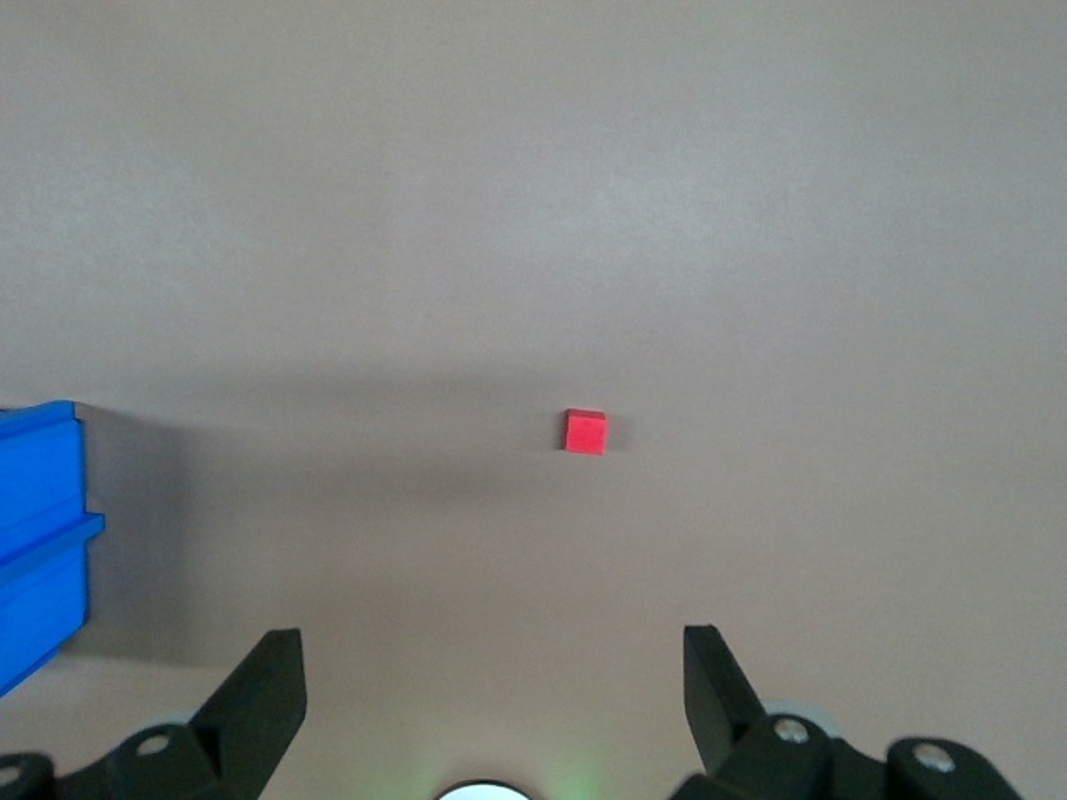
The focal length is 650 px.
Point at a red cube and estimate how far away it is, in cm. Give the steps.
Pixel: (584, 432)
Edge pixels: (560, 429), (607, 434)
Span in pixels = sqrt((607 - 560)**2 + (434 - 429)**2) = 47 px
True span ~ 4.3 cm
Depth = focal length * true span / span in pixels = 650 * 4.3 / 47 = 59.5 cm
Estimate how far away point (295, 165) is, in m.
0.591
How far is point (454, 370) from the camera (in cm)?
62.6
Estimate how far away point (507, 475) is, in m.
0.645
